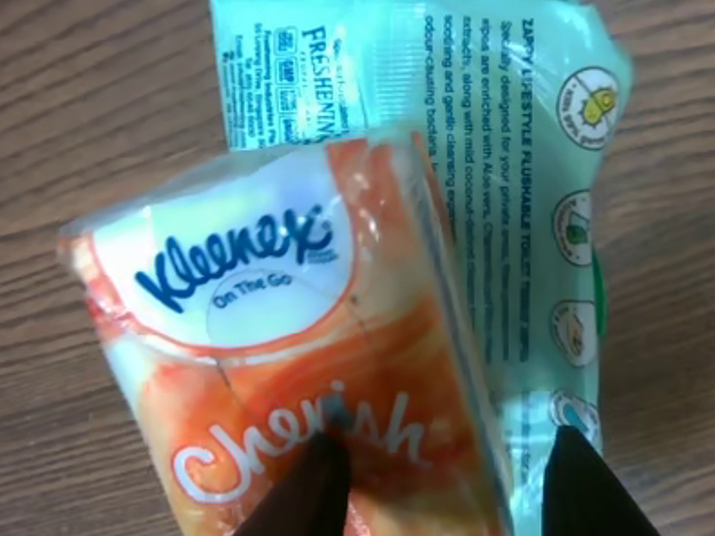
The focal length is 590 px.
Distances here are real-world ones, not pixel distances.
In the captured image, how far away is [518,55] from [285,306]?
53 mm

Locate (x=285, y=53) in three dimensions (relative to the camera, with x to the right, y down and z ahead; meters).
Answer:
(-0.012, -0.036, 0.099)

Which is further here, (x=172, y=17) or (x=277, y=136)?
(x=172, y=17)

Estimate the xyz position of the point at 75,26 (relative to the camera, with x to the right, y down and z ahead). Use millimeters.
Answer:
(-98, -85, 218)

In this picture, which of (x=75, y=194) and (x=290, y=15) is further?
(x=75, y=194)

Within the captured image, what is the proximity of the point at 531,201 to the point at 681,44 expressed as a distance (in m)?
0.137

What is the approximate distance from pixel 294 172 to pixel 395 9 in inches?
1.33

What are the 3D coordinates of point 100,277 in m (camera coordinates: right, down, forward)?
(-0.035, 0.001, 0.086)

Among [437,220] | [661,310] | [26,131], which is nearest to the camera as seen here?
[437,220]

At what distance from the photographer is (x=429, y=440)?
8.8 centimetres

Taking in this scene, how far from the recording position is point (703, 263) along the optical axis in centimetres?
19.5

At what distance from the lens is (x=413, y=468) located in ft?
0.294

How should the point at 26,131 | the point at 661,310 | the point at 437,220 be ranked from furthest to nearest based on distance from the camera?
the point at 26,131 > the point at 661,310 > the point at 437,220

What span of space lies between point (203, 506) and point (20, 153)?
0.184 m

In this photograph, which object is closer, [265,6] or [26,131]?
[265,6]

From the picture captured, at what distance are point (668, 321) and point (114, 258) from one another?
0.188m

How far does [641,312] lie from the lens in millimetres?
202

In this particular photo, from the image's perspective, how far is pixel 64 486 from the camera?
0.831ft

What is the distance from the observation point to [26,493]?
0.843ft

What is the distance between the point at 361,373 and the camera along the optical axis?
0.085m

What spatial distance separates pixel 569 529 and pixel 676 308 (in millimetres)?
168

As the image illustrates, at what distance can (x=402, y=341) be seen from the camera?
83 mm

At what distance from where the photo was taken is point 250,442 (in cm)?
9.1
